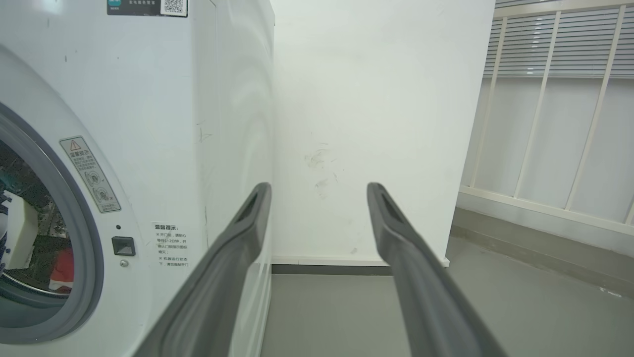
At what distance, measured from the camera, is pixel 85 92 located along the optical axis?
203 millimetres

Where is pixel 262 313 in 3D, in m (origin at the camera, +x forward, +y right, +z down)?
(0.661, -0.144, 0.375)

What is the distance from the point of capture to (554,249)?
3.708 ft

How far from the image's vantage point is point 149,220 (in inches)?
9.27

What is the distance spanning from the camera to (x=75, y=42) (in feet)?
0.632

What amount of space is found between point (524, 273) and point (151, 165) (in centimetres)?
141.2

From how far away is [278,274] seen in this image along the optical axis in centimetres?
97.4

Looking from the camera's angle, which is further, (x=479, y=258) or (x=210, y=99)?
(x=479, y=258)

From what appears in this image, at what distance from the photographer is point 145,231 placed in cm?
23.9

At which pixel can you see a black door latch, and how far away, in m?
(123,245), 0.264 m

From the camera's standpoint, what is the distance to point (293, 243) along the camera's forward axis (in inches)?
38.08

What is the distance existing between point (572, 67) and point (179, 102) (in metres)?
1.590

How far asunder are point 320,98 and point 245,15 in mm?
503

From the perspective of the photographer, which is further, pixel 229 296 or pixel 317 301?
pixel 317 301

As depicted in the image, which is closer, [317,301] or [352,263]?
[317,301]

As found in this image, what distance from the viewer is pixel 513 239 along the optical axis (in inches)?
48.15

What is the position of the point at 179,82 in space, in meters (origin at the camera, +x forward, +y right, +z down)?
(0.203, -0.114, -0.079)

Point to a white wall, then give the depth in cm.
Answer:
(371, 124), 85.2 cm

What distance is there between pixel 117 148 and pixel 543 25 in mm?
1659
